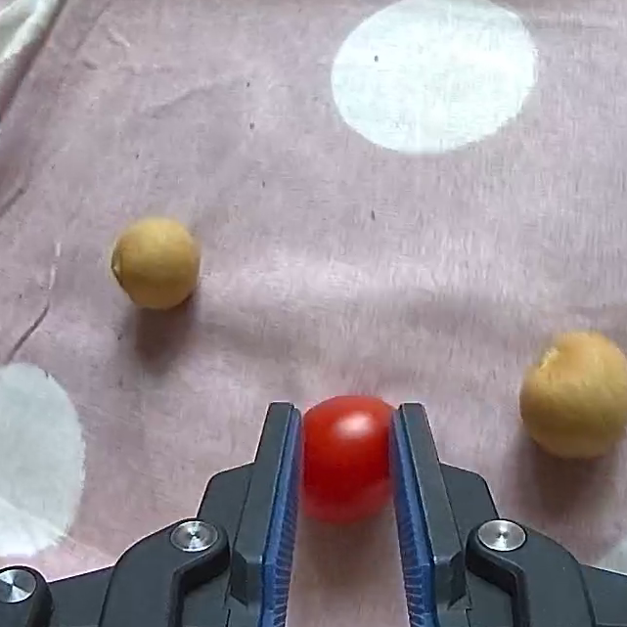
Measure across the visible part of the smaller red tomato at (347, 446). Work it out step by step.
Physical size ≈ 2.8 cm
Edges: (346, 524), (348, 395)
Size in pixels = √((348 − 346)² + (524 − 395)²) = 129 px
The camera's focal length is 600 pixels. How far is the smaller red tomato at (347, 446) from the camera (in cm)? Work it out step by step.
Depth = focal length × physical size ÷ size in pixels = 600 × 2.8 ÷ 129 = 13.0 cm
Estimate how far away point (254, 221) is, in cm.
18.2
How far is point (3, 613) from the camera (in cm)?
5.9
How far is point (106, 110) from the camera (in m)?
0.218
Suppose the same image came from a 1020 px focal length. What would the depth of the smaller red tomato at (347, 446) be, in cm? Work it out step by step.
Depth = focal length × physical size ÷ size in pixels = 1020 × 2.8 ÷ 129 = 22.1 cm
